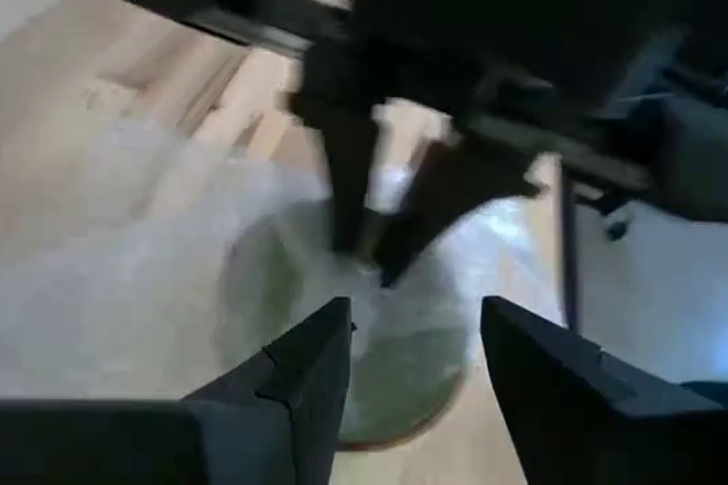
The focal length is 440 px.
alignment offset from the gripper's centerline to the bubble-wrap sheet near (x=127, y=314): Left 136mm, down 54mm
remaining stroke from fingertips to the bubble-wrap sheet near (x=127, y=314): 101mm
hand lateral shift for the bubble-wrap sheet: Left 136mm
